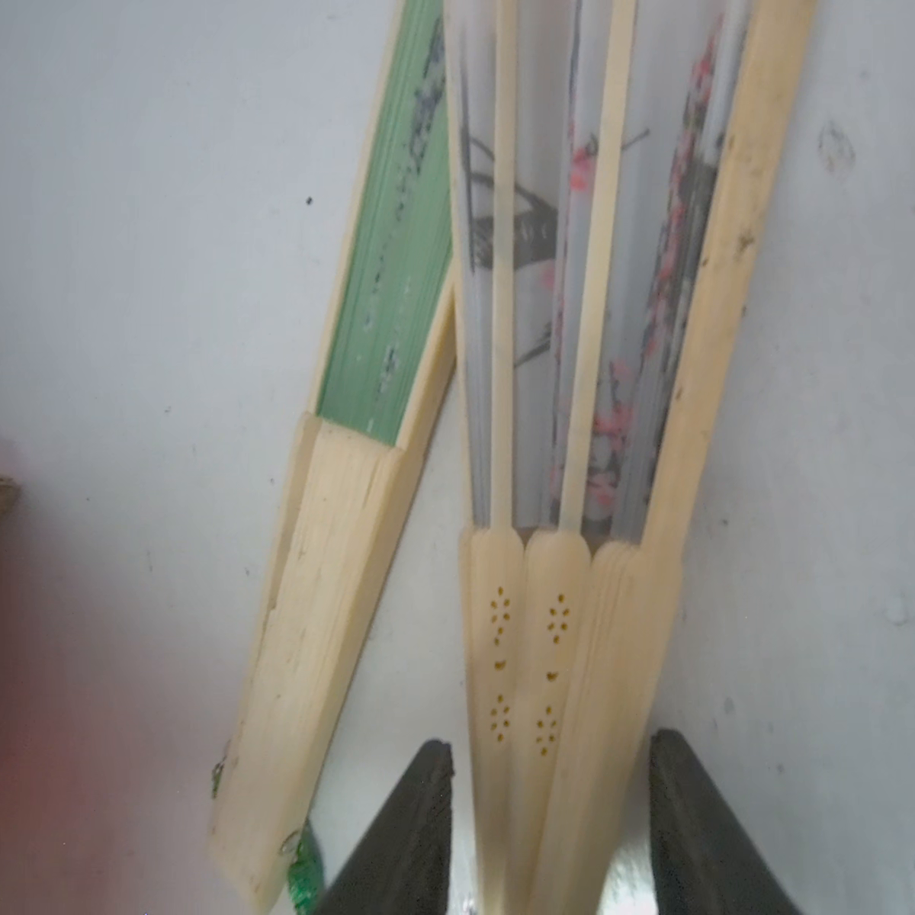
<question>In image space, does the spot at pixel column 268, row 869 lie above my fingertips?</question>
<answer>No.</answer>
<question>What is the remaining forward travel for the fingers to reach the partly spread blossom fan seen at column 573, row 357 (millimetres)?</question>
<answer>I'd say 25 mm.</answer>
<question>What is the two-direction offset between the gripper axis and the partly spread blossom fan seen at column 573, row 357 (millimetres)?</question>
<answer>You'd move 9 mm right and 64 mm up.</answer>
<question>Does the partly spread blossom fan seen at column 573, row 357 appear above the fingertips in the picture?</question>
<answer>Yes.</answer>
